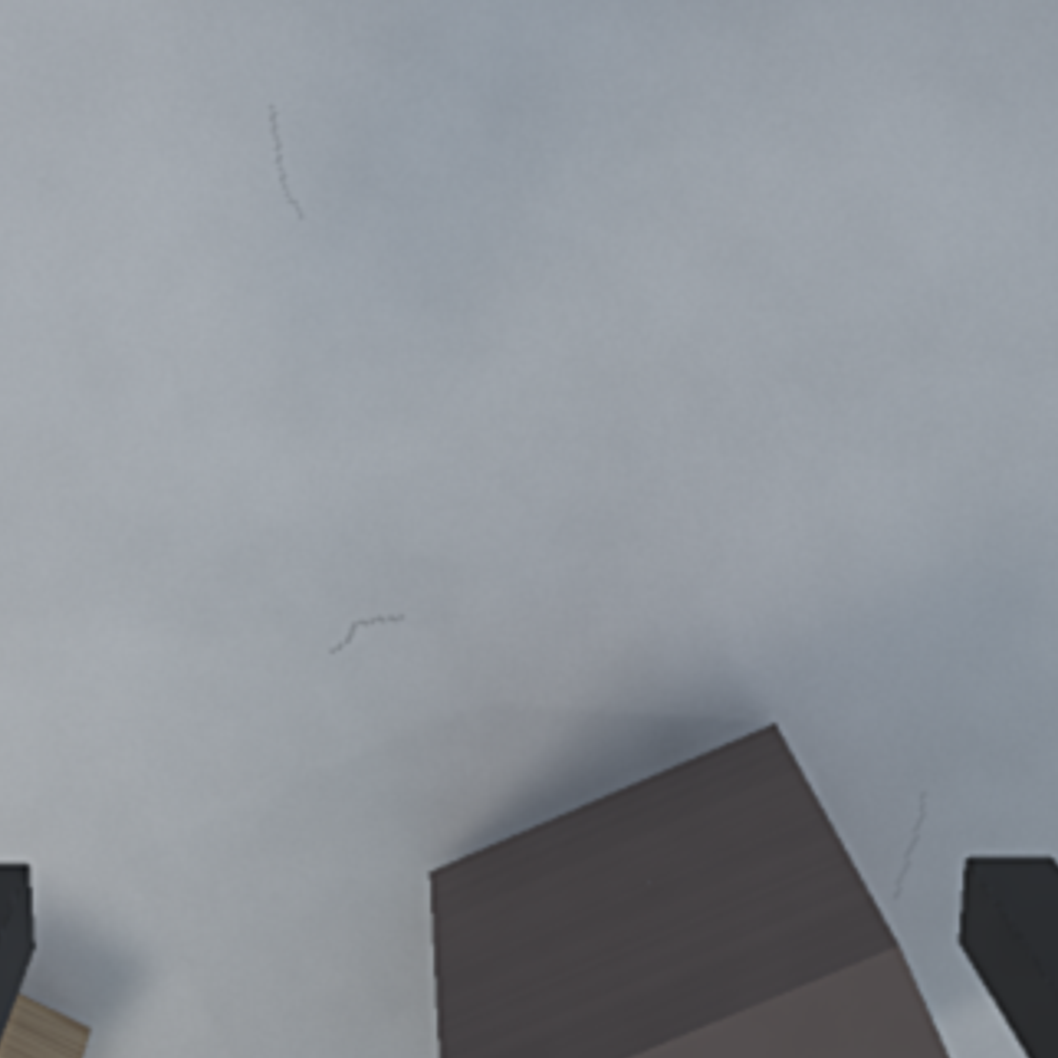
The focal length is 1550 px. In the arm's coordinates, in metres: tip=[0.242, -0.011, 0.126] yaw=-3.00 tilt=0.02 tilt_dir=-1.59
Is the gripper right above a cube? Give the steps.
Cube: at (681, 961)
Spot straight below the gripper: (461, 626)
Offset right in the image: about 0.025 m
Offset up in the image: about -0.026 m
Image right, in the arm's axes = (cos(yaw), sin(yaw)) = (cos(-3.00), sin(-3.00)) = (-0.990, -0.141)
Image up, in the arm's axes = (-sin(yaw), cos(yaw)) = (0.141, -0.990)
Move = offset right * image right + offset up * image up = 0.025 * (-0.990, -0.141) + (-0.026) * (0.141, -0.990) = (-0.028, 0.022) m
New position = tip + move = (0.242, -0.011) + (-0.028, 0.022) = (0.214, 0.011) m
Length of the move = sqrt((-0.028)^2 + 0.022^2) = 0.036 m
Lined up (within 0.02 m)? 0.036 >= 0.02, so no
